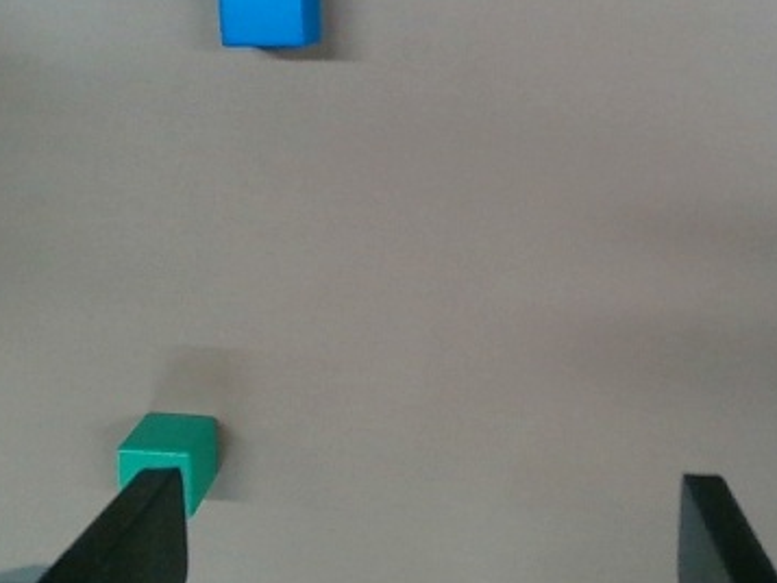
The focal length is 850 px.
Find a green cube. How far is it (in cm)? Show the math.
Position in the image: (166, 440)
Edge pixels: (128, 436), (215, 471)
Apparent size = √((215 − 128)² + (471 − 436)²) = 94 px
Actual size ≈ 6.3 cm
Distance from the camera = focal length × actual size / apparent size = 850 × 6.3 / 94 = 57.0 cm
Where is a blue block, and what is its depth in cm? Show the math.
Position in the image: (270, 9)
Edge pixels: (220, 3), (318, 3)
Apparent size = 318 − 220 = 98 px
Actual size ≈ 5.5 cm
Distance from the camera = focal length × actual size / apparent size = 850 × 5.5 / 98 = 47.7 cm
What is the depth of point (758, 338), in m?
0.581
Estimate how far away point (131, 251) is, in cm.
56.5
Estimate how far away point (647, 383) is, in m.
0.589
